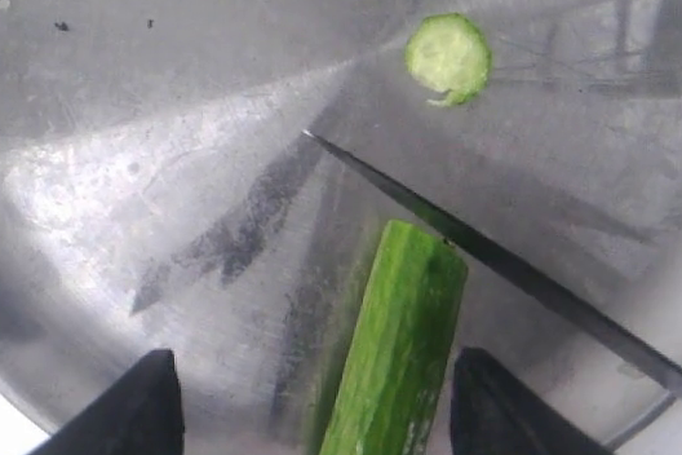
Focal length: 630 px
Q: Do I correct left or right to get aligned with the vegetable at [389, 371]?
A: right
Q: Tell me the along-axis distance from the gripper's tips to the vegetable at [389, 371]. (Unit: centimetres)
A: 1.6 cm
